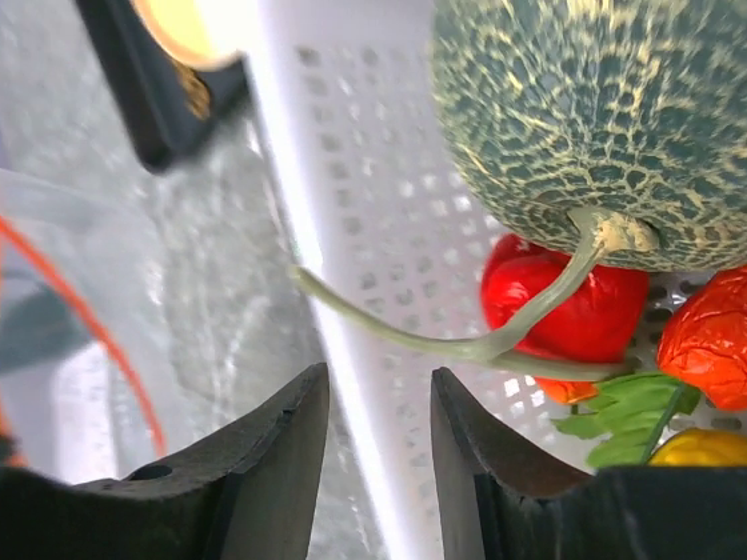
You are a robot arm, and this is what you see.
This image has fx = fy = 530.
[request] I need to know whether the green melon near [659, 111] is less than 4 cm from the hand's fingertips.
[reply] No
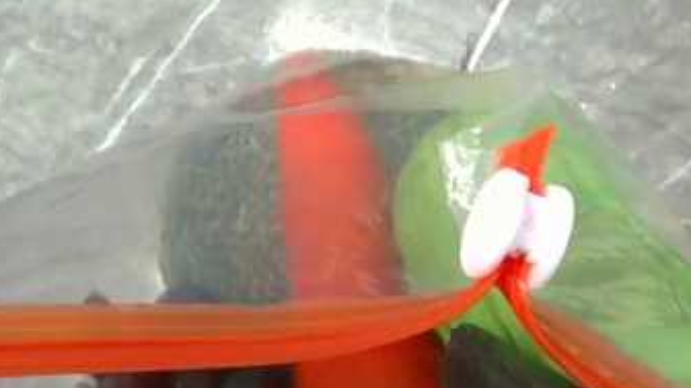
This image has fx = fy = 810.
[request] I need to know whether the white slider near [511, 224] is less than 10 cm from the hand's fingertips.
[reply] Yes
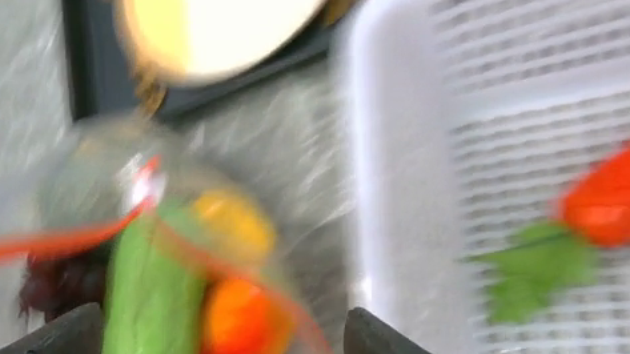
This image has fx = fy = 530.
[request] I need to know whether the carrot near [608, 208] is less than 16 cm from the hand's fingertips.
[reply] No
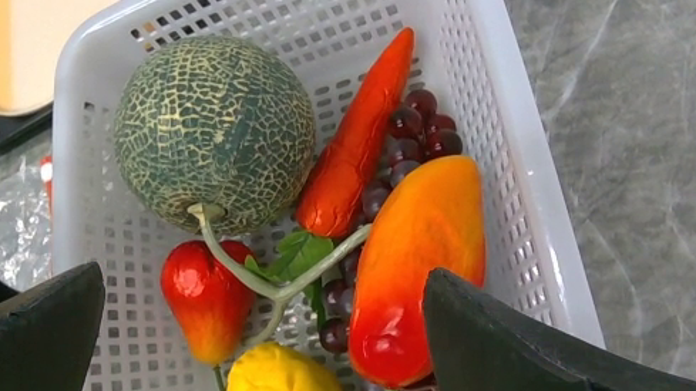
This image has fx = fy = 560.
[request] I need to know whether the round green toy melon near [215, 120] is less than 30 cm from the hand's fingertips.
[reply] Yes
